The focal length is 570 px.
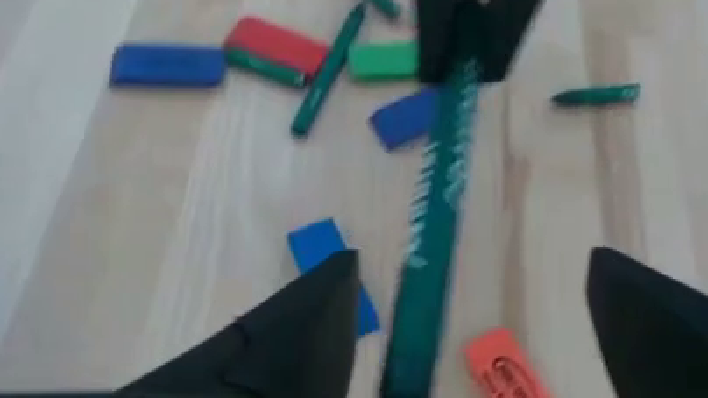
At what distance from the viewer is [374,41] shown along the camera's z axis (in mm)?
293

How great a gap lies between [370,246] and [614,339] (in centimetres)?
15.7

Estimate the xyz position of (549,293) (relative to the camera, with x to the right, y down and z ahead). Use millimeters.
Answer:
(84, 41, 237)

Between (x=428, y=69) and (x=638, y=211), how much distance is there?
0.655ft

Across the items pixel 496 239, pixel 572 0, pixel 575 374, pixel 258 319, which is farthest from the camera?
pixel 572 0

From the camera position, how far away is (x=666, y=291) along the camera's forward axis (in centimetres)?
8.0

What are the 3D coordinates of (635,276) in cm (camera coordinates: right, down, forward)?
(4.5, 1.3, 8.7)

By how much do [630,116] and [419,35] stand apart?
0.224m

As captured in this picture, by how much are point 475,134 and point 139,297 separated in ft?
0.531

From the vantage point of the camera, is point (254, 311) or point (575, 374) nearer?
point (254, 311)

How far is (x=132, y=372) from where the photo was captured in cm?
21.9

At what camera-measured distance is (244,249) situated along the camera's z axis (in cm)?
24.1

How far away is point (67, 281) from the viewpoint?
9.16 inches

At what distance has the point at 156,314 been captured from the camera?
0.748 ft

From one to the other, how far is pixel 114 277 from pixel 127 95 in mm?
86

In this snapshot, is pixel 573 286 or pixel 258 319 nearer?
pixel 258 319

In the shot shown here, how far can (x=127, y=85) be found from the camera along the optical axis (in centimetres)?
27.2

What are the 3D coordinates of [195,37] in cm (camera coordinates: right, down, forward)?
(-7.7, -7.9, 28.6)

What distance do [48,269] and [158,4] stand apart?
0.459 feet

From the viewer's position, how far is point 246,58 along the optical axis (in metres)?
0.277

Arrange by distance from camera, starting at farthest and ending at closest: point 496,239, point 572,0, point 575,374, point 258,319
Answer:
1. point 572,0
2. point 496,239
3. point 575,374
4. point 258,319

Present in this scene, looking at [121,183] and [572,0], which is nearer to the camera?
[121,183]

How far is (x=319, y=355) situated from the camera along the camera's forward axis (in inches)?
3.15
